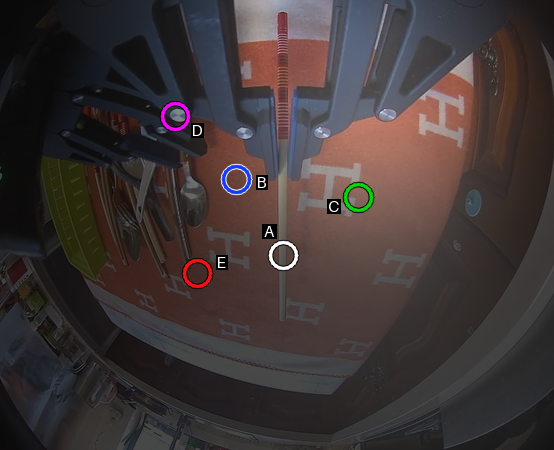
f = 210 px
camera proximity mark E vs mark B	Mark B.
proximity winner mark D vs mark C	Mark D.
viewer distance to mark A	150 mm.
